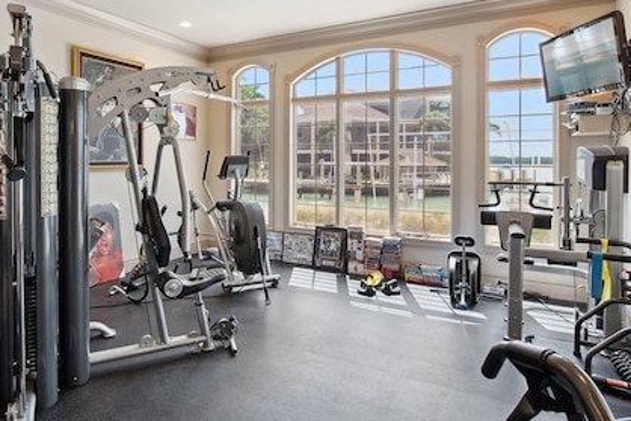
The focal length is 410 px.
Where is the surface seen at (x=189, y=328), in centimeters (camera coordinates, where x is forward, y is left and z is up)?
(345, 109, -99)

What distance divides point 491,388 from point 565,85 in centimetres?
265

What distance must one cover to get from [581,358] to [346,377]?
173cm

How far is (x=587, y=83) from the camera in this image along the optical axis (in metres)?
3.59

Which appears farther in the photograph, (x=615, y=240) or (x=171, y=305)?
(x=171, y=305)

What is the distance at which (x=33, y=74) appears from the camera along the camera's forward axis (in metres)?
1.85

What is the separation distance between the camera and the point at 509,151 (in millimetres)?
4756

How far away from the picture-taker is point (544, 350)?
1171 mm

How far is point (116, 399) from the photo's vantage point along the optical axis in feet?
7.74

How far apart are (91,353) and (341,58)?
451 centimetres

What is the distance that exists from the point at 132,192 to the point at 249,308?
5.74 ft

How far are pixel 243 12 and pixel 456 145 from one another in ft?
9.54

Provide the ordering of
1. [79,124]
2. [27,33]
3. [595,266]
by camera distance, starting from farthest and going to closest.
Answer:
[595,266]
[79,124]
[27,33]

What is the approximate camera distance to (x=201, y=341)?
2.99 m

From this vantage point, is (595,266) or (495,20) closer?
(595,266)

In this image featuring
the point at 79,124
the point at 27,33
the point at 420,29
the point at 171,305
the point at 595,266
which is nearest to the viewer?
the point at 27,33

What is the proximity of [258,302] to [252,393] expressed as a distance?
5.29ft

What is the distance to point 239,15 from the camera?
15.0 feet

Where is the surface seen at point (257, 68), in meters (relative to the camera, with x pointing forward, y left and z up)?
(5.92, 0.90, 2.16)

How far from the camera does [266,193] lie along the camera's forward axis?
6052 mm

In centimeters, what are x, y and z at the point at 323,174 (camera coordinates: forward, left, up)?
(572, -8, 52)

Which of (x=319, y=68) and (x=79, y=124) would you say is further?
(x=319, y=68)

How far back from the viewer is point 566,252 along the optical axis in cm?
301
